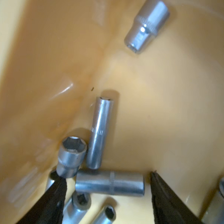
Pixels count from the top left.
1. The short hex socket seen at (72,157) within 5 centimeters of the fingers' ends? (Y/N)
Y
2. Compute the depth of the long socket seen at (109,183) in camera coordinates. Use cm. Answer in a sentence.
The long socket seen at (109,183) has a depth from the camera of 8.8 centimeters.
